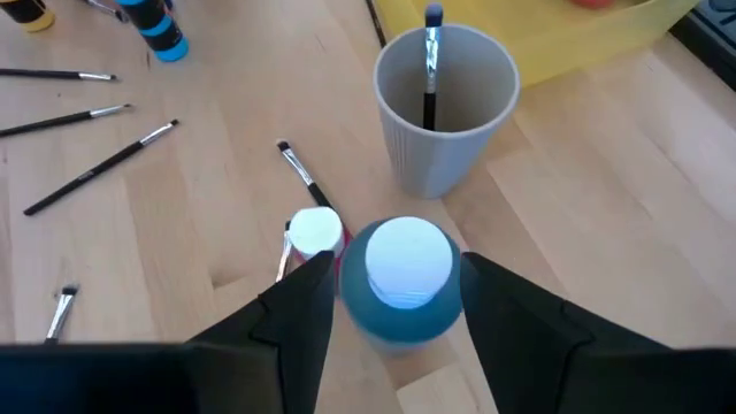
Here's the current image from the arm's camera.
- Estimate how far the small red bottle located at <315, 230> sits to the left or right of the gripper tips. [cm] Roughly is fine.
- left: 4 cm
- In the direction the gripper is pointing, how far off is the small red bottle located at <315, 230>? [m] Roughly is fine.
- approx. 0.08 m
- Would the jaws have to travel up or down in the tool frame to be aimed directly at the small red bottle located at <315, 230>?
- down
